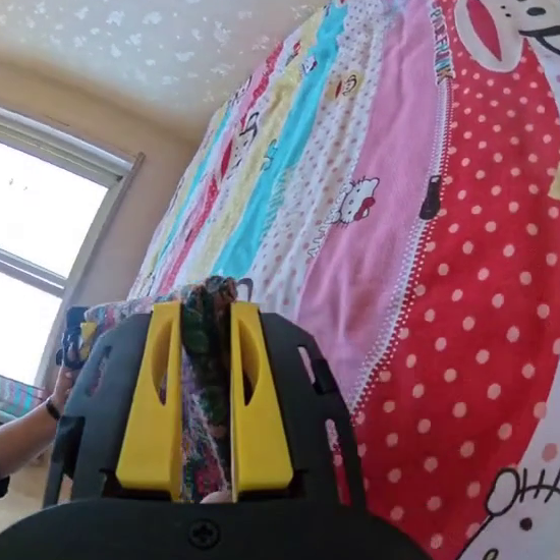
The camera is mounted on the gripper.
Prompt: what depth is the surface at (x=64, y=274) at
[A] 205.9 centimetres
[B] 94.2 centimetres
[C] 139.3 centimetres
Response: C

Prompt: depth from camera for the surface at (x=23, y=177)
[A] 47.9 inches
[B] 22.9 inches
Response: A

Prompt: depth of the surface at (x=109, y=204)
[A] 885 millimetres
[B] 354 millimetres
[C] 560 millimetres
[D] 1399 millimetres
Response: D

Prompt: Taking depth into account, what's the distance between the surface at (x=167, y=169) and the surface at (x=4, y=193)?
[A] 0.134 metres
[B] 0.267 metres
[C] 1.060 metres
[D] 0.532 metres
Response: C

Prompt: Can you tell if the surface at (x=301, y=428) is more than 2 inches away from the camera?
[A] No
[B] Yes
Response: B

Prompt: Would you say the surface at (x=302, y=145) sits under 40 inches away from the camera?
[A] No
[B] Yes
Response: B

